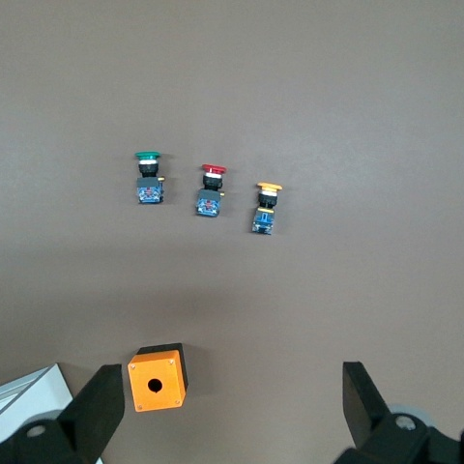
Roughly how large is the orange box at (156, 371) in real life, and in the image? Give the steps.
True size ≈ 9.7 cm
Edges: (153, 346), (162, 408)
Size in the image = sqrt((162 - 153)^2 + (408 - 346)^2) = 63 px
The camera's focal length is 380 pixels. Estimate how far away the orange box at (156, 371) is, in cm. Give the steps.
Distance from the camera = focal length * true size / size in the image = 380 * 9.7 / 63 = 58.5 cm
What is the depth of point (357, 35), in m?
0.581
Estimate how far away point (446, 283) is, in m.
0.623
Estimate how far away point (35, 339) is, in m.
0.621
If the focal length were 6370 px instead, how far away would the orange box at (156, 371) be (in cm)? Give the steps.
Distance from the camera = focal length * true size / size in the image = 6370 * 9.7 / 63 = 980.8 cm
